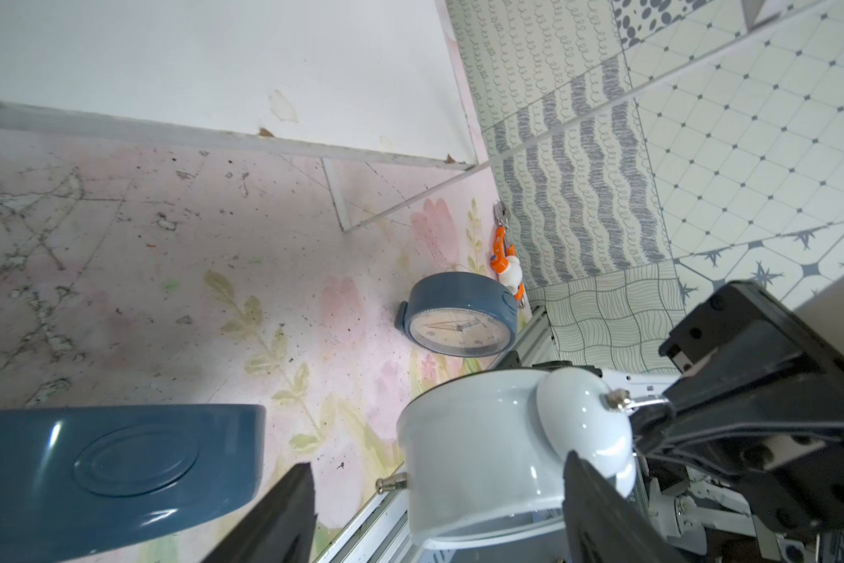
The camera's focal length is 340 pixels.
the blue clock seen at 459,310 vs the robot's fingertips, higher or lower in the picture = higher
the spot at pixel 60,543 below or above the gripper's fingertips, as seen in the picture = below
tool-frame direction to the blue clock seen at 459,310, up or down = down
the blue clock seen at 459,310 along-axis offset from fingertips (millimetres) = 220
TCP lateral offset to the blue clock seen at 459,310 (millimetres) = right by 18
